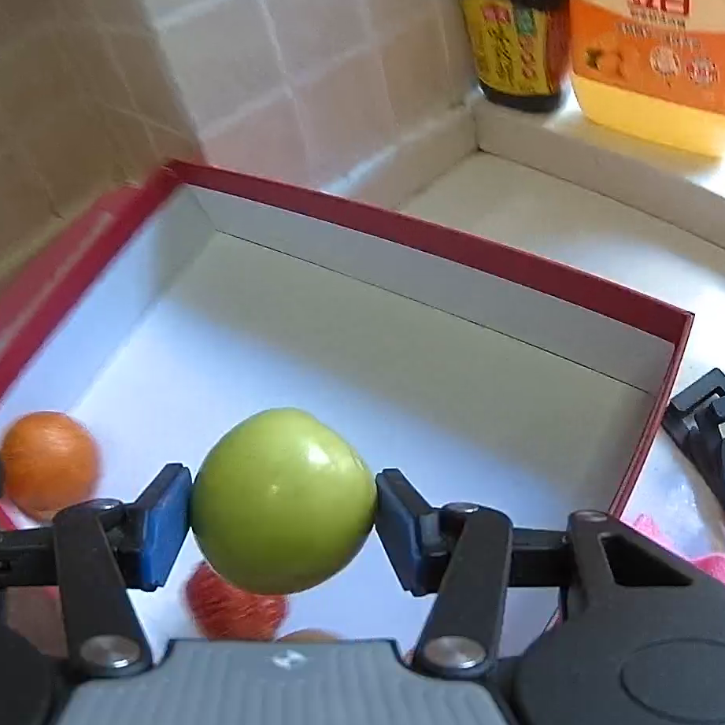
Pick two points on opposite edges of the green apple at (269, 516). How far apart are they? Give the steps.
Real size ≈ 4.1 cm
Endpoints: (218, 573), (342, 437)
Size in pixels = sqrt((342 - 218)^2 + (573 - 437)^2) = 184 px
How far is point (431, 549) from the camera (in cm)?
9.7
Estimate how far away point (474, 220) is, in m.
0.43
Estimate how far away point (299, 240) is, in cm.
33.2
